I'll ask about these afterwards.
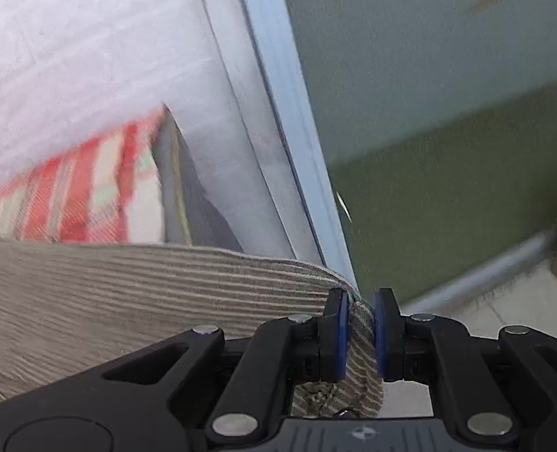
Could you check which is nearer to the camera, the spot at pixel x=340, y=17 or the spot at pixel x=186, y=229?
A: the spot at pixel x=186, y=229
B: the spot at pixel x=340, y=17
A

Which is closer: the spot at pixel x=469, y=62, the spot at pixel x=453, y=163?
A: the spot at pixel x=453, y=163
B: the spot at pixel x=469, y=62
B

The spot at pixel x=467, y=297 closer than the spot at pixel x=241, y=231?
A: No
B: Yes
A

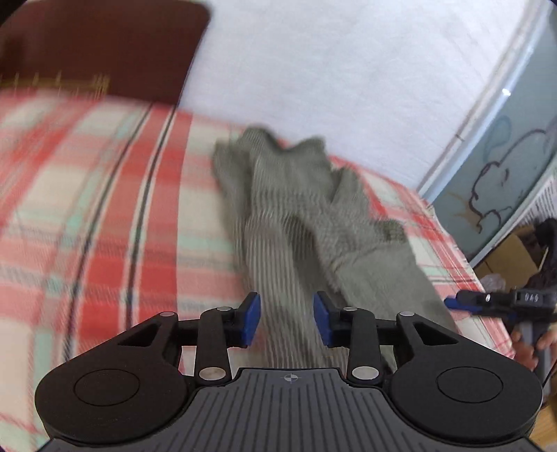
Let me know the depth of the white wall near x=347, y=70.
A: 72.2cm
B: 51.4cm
B

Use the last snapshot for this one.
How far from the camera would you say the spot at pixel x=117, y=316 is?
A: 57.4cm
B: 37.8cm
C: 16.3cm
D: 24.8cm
C

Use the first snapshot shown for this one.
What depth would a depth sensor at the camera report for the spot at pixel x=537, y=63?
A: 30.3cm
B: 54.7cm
B

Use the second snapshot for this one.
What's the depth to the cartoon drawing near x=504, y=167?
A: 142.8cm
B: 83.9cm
B

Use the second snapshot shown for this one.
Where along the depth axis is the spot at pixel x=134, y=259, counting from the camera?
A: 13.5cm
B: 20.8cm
B

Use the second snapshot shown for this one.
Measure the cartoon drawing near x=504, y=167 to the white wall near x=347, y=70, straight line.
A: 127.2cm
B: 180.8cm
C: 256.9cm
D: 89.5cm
D

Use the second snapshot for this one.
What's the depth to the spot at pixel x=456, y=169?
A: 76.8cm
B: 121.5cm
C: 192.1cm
A

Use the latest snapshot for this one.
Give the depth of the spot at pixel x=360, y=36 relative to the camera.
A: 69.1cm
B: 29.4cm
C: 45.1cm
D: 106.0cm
C

